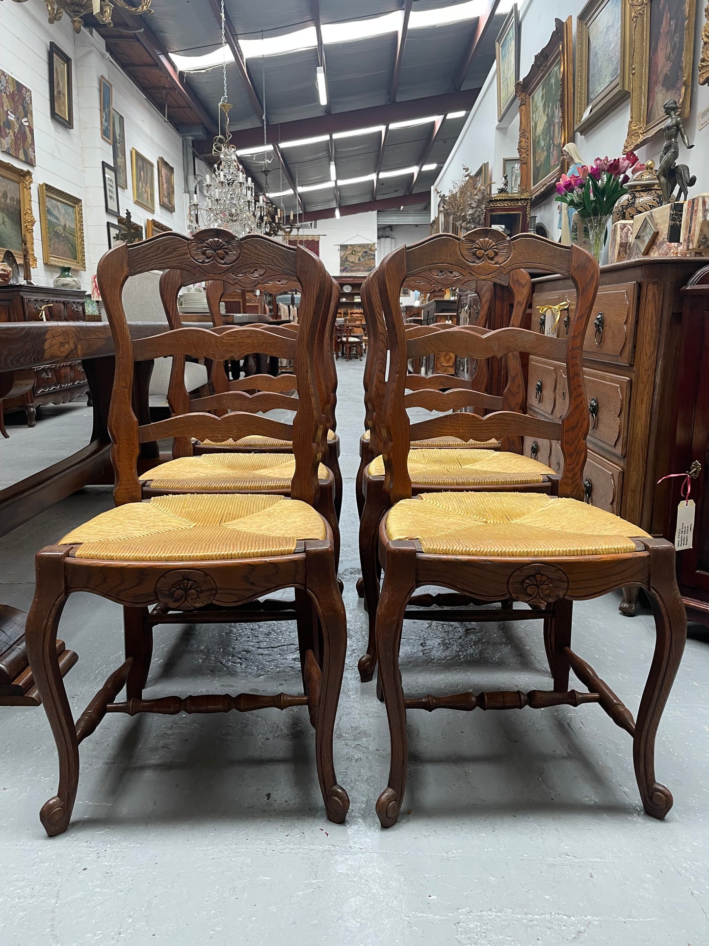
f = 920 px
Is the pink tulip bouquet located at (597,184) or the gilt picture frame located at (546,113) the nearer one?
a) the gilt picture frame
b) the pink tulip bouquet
b
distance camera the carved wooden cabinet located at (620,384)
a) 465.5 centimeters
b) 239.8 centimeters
b
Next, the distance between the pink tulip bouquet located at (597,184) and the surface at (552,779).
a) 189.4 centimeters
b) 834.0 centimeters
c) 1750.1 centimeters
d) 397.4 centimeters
a
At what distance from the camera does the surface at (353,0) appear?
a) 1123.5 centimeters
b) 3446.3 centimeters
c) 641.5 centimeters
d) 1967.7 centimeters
c
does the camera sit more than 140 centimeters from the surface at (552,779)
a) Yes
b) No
a
